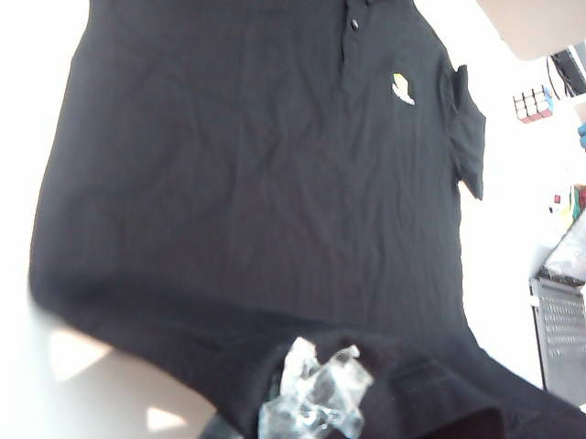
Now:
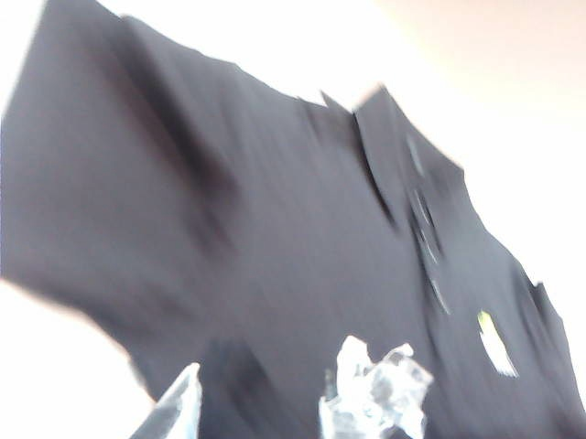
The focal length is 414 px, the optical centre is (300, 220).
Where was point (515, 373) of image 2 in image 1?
[412, 116]
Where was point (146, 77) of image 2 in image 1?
out of view
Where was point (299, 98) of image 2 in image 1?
out of view
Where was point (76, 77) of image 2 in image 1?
out of view
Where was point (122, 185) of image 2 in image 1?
out of view
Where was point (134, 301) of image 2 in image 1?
out of view
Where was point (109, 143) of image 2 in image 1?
out of view
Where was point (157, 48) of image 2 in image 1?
out of view
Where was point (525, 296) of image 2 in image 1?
[442, 82]
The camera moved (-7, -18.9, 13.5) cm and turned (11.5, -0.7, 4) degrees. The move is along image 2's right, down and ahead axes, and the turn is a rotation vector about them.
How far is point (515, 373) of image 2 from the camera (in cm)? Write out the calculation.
In image 1: (412, 116)
Lens distortion: small
Without the rotation = (412, 116) rotated by (-11.5, 0.7, -4) degrees = (409, 193)
Parallax in y = 193 - 373 = -180 px
Pixels from centre = 193 - 220 = -27 px
Depth = (focal length * move down - pixels from centre * move ahead) / parallax = (414 * (-18.9) - (-27) * 13.5) / (-180) = (-7824.6 - (-364.5)) / (-180) = -7460.1 / (-180) = 41.4 cm
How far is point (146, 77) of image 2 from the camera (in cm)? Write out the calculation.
In image 1: out of view, so can't triangulate
Depth by eye ~ 23.6 cm
